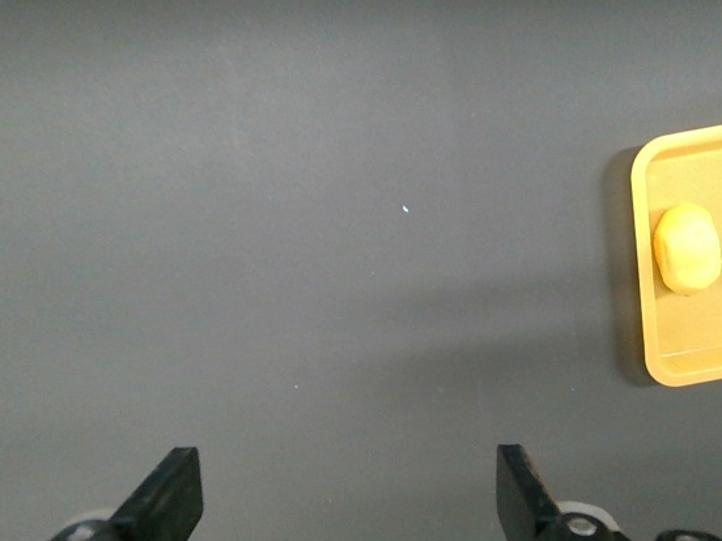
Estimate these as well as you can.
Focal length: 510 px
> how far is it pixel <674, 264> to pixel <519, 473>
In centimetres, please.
45.3 cm.
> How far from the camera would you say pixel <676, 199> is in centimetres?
51.7 cm.
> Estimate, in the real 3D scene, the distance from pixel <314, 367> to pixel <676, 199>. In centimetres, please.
42.4 cm.
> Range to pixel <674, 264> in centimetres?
48.7 cm.
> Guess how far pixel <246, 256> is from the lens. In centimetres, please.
53.5 cm.
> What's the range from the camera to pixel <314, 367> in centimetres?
55.4 cm.
